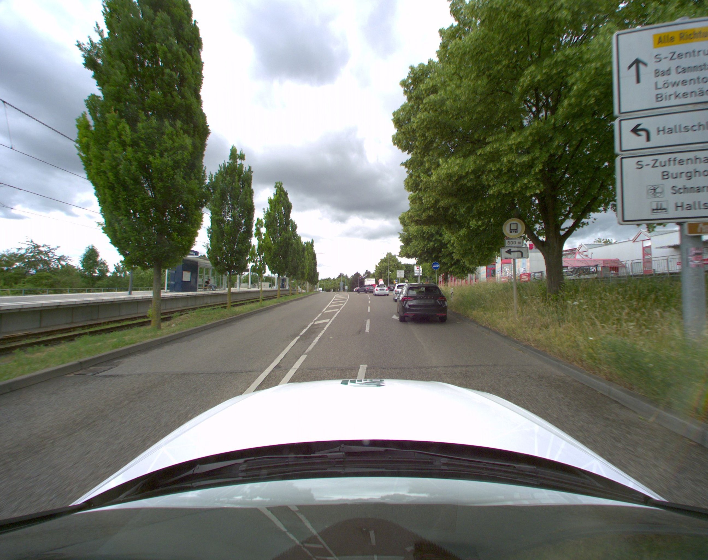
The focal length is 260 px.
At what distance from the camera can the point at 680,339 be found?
330 centimetres

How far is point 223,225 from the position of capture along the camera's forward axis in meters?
13.9

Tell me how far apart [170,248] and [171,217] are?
99 centimetres

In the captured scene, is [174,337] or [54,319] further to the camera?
[54,319]

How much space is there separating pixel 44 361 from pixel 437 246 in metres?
20.4

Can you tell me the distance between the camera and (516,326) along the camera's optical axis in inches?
261

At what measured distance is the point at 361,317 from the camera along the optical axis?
1134 cm

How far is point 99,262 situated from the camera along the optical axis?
28447mm

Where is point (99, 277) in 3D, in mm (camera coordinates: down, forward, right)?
(-149, 28144, -27614)

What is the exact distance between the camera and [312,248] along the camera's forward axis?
53.0 meters

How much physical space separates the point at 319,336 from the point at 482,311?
554cm

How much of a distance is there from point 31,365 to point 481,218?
1199cm

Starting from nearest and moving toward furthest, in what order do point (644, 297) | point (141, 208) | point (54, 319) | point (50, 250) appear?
point (644, 297) → point (141, 208) → point (54, 319) → point (50, 250)

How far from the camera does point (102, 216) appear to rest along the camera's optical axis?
8.44 meters

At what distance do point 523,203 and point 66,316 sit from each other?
18676 mm

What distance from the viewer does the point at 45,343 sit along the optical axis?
8233 mm

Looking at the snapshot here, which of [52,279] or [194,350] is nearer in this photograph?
[194,350]

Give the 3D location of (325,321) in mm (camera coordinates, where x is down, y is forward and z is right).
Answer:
(1673, 10420, -1333)

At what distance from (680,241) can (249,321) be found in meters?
48.8

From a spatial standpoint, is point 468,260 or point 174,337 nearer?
point 174,337

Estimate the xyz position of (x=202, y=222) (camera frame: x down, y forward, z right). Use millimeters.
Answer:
(-1988, 9504, -5617)

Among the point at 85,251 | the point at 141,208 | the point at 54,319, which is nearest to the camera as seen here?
the point at 141,208

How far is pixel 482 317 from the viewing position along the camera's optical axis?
8872mm
